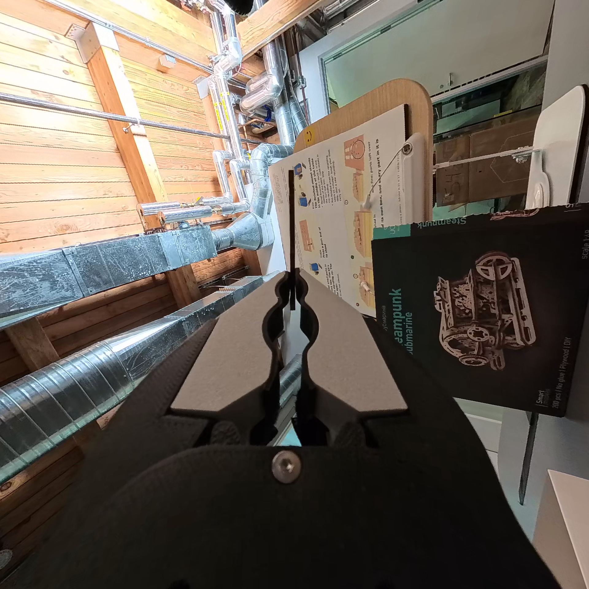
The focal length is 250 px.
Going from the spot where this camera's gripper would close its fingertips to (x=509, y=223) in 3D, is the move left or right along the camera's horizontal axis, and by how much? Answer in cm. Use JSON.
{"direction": "right", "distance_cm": 18.5}

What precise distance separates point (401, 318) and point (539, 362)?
0.410ft

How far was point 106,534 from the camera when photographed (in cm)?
4.2

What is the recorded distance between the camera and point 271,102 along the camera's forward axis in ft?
10.848

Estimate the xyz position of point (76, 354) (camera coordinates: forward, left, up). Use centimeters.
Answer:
(161.0, 142.0, -39.3)

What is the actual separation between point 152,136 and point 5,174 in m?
1.279

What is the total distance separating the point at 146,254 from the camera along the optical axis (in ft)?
6.323

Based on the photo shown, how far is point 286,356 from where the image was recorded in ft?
13.067

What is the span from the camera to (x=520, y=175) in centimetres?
194.2

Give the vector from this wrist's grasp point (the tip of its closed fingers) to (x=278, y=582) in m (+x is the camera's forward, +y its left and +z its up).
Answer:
(-0.115, 0.002, -0.058)

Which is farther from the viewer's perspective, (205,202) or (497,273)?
(205,202)

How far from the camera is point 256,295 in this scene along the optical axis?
0.360 ft

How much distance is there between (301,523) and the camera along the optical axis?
4.3 cm

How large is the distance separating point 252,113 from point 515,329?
12.573 ft

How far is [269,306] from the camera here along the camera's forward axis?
10.2cm

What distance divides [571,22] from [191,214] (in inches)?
92.20

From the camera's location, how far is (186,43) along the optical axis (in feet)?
7.571

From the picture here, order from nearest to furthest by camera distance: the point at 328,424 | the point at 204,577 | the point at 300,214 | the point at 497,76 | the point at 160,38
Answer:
the point at 204,577, the point at 328,424, the point at 300,214, the point at 160,38, the point at 497,76

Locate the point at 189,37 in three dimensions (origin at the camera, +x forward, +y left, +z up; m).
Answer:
(2.296, 0.976, 2.390)

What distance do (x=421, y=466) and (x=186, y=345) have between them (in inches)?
2.91

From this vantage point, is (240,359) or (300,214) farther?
(300,214)

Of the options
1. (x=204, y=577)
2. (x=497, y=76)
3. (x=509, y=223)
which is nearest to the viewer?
(x=204, y=577)

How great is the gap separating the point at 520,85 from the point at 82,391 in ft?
17.334

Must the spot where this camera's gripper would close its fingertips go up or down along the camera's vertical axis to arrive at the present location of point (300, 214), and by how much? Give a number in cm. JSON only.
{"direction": "up", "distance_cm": 13.6}

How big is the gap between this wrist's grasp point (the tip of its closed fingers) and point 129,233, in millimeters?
2820

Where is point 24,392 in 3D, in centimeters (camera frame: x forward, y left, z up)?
(137.3, 149.9, -54.3)
